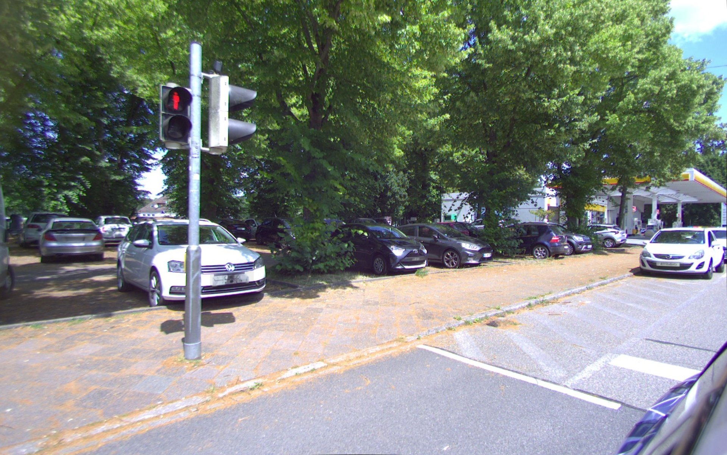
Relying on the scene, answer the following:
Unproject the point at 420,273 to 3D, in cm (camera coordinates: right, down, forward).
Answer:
(155, 123, 948)

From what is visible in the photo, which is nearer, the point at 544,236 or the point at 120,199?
the point at 544,236

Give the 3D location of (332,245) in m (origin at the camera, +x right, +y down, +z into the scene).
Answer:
(-0.57, 0.46, 8.21)

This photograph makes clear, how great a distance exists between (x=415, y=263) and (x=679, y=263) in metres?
7.78

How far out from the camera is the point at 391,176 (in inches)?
1824

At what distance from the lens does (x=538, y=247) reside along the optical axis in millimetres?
15245

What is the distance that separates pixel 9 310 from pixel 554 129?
46.6ft

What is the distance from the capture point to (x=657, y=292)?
851 cm

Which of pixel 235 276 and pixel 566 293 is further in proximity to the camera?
pixel 566 293

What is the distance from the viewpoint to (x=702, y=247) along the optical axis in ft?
36.0

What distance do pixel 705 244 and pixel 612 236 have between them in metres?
13.9

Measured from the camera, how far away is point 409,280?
28.7 feet

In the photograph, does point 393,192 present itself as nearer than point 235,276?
No

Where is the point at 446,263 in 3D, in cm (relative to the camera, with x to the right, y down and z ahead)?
(290, 127, 1235)

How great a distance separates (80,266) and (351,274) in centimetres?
822

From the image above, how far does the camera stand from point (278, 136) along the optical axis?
342 inches

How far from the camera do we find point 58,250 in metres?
11.9

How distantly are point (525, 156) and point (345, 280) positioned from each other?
880 centimetres

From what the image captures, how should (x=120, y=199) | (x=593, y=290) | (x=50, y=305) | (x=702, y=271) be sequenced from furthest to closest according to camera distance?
(x=120, y=199)
(x=702, y=271)
(x=593, y=290)
(x=50, y=305)

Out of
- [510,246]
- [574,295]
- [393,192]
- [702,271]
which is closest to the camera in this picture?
[574,295]

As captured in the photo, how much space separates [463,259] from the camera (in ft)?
39.2

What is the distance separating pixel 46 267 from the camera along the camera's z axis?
11017 mm

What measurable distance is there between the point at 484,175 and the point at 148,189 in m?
28.2
